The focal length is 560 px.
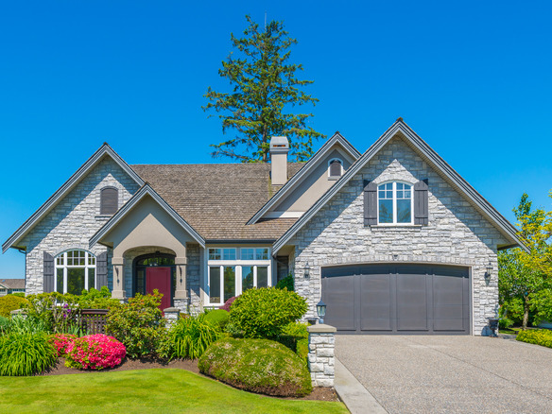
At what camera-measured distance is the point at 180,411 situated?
26.7 feet

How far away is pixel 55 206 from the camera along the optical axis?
21431 millimetres

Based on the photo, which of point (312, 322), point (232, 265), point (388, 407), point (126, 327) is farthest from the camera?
point (232, 265)

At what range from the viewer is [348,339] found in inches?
634

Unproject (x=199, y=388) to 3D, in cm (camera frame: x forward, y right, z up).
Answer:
(964, -133, -317)

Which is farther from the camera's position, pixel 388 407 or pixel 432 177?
pixel 432 177

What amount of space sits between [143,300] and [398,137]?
10.0m

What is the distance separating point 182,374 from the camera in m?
10.7

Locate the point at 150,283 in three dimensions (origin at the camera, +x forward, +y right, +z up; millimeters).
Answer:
(20717, -4711, -2862)

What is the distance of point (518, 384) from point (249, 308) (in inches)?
206

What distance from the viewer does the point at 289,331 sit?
14038 mm

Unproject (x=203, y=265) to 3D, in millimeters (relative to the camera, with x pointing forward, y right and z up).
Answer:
(20108, -2629, -2111)

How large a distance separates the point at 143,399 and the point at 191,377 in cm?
176

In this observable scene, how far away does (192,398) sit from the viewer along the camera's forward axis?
8.99 meters

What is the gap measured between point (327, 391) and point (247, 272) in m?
10.6

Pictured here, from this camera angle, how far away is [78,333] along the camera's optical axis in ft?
42.3

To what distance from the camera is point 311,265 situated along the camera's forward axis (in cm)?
1787

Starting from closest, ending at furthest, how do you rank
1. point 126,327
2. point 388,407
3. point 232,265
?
point 388,407 → point 126,327 → point 232,265

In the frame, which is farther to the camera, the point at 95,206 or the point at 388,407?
the point at 95,206

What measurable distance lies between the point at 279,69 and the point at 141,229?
908 inches

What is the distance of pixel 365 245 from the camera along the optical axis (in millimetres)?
18036

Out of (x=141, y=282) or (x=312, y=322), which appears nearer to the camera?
(x=312, y=322)

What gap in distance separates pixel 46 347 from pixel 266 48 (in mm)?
32479
